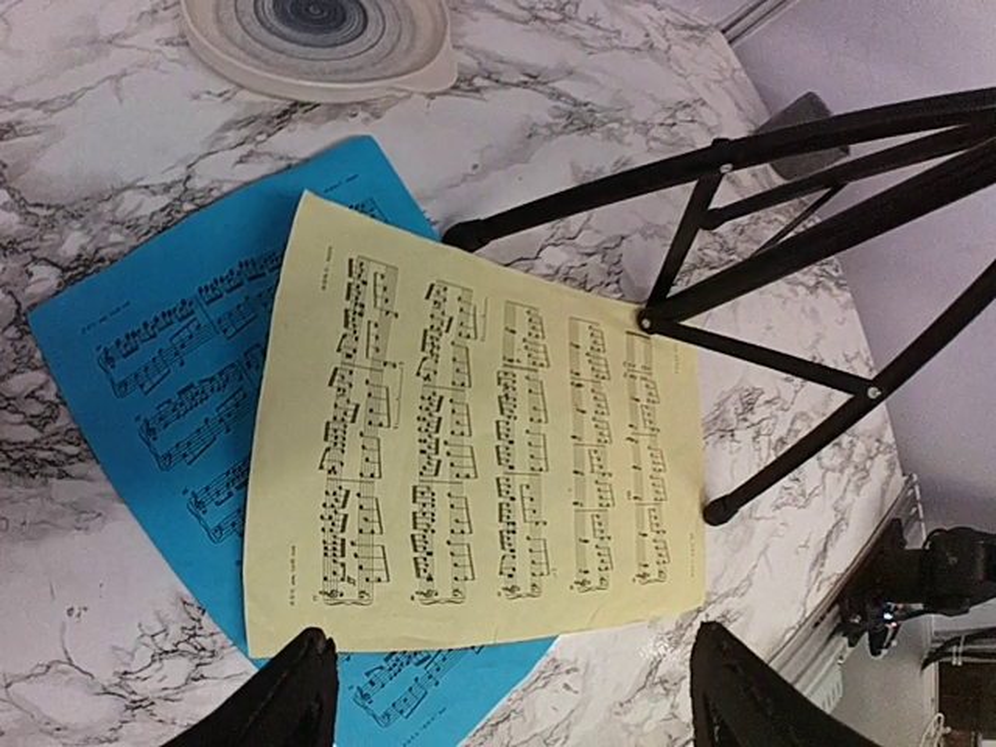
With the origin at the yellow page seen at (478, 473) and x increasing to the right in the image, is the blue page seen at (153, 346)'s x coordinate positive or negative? negative
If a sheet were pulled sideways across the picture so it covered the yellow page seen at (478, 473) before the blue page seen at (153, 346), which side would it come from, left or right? right
